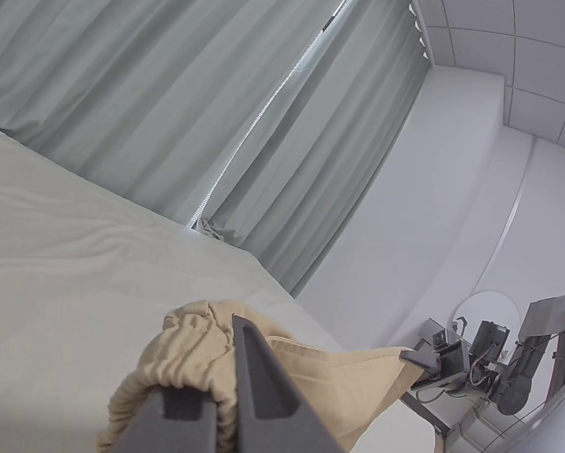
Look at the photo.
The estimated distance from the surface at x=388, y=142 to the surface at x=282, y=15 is 1.562 m.
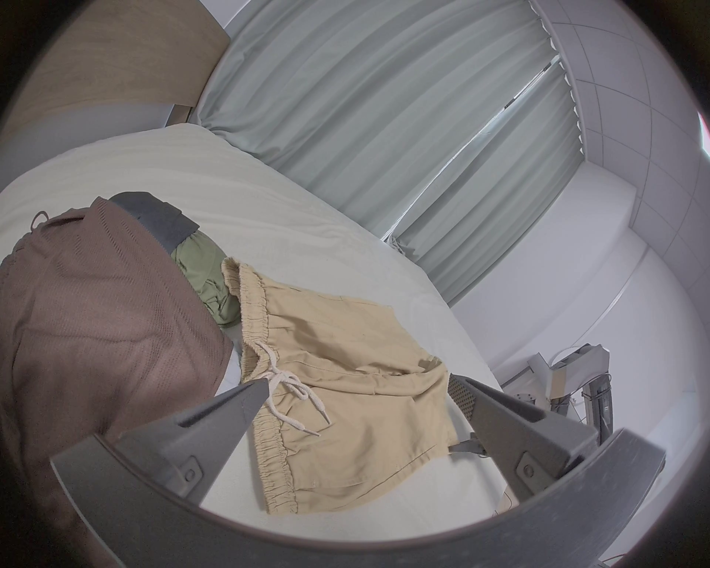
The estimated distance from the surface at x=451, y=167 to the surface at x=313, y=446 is 1.540 m.
